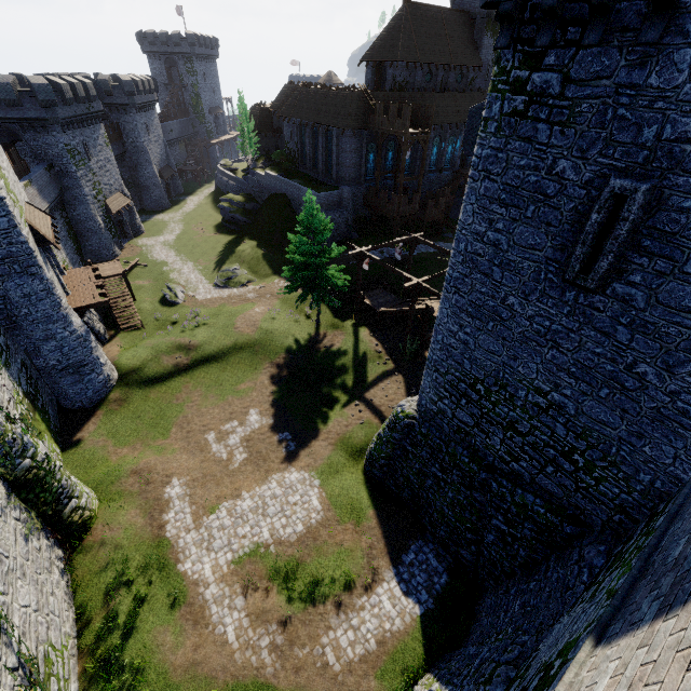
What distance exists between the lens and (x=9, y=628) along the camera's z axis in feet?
32.7

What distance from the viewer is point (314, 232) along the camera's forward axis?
25.4 metres

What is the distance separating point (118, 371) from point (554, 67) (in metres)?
28.3

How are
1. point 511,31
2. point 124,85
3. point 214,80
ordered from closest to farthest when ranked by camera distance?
point 511,31, point 124,85, point 214,80

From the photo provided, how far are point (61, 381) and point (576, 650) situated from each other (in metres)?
27.0

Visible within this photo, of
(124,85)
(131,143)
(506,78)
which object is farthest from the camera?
(131,143)

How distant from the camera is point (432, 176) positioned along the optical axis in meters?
47.6

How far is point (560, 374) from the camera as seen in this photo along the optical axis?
977 cm

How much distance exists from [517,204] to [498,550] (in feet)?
40.4

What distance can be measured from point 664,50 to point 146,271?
4414 centimetres

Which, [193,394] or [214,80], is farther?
[214,80]

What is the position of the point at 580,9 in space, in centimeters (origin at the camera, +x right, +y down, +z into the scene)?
(466, -667, 685)

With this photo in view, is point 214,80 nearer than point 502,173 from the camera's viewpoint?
No

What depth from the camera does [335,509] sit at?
17.7 meters

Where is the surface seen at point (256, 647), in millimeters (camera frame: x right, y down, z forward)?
(-3382, 11457, 13117)

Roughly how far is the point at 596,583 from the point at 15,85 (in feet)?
170

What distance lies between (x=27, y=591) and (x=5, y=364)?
11.5 meters

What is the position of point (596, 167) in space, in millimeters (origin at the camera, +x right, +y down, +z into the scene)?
(5458, -3861, 7512)

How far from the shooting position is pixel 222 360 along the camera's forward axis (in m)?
27.4

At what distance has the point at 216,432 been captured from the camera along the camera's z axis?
71.9 ft

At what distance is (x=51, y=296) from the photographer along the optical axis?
64.7ft

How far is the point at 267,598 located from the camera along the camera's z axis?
1448 cm

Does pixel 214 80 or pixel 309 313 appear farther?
pixel 214 80
